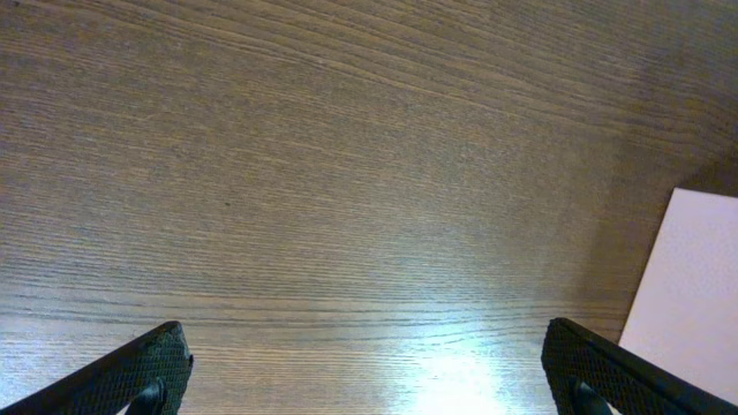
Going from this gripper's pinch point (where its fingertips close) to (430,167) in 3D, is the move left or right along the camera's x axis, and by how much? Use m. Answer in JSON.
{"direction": "right", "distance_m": 0.040}

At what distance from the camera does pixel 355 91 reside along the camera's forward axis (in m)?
0.22

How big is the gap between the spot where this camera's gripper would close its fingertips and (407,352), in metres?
0.19

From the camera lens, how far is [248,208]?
0.22 metres

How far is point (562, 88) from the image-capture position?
0.831 ft

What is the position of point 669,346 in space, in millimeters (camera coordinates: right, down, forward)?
(222, 103, 275)

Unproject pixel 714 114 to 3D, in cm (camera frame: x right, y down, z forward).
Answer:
(26.9, -7.3, 29.0)

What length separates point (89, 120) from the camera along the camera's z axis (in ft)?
0.63

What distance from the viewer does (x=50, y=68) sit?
0.18 metres

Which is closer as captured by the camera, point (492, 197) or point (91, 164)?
point (91, 164)

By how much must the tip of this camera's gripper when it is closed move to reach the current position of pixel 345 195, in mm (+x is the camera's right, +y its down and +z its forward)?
(-14, -42, 138)

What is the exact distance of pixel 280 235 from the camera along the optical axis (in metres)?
0.23

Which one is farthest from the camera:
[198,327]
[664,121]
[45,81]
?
[664,121]

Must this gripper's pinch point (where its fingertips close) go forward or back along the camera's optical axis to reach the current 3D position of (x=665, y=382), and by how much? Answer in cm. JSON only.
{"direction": "back", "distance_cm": 3.3}

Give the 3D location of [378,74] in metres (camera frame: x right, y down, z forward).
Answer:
(0.005, -0.080, 0.222)

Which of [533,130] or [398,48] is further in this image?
[533,130]

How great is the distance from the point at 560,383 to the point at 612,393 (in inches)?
0.74

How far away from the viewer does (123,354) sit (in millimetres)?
74

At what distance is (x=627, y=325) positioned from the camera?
30.9 centimetres

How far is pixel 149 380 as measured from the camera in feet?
0.26

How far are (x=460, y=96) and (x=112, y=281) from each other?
23.5 centimetres

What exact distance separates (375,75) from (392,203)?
0.259 ft

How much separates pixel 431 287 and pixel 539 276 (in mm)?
87

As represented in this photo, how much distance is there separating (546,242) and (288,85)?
0.690 feet

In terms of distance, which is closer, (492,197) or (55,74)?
(55,74)

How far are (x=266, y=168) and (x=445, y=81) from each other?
0.12 metres

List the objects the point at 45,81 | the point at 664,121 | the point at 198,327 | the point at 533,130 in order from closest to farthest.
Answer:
the point at 45,81 → the point at 198,327 → the point at 533,130 → the point at 664,121
